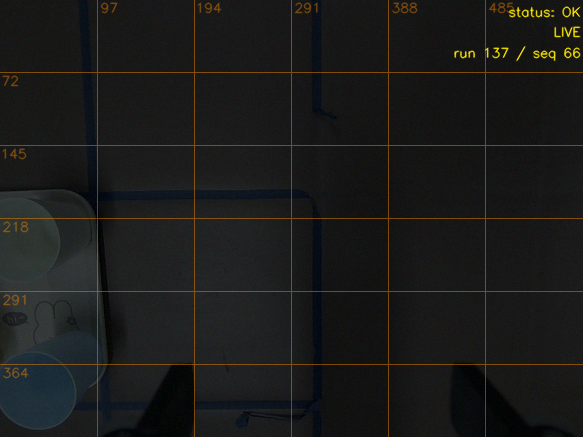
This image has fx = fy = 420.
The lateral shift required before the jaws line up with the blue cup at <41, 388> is 278 millimeters to the left.
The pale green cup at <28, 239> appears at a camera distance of 458 millimeters.
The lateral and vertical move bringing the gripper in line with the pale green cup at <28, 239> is 304 millimeters to the left and 2 millimeters up.
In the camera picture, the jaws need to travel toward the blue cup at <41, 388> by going down.
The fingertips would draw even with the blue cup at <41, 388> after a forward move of 262 millimeters.
